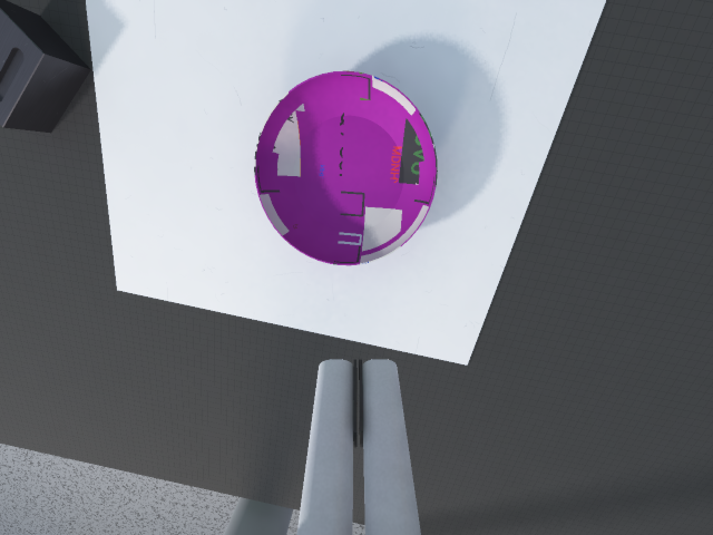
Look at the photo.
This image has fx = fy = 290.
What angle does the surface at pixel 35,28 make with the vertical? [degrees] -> 0 degrees
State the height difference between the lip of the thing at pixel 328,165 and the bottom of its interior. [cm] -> 2.8 cm
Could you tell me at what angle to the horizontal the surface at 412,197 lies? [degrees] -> 40 degrees
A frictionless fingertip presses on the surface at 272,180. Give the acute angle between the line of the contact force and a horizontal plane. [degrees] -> 40 degrees
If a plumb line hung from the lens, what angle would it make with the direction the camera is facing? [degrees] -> 20 degrees
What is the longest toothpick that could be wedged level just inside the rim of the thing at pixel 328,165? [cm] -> 13.4 cm
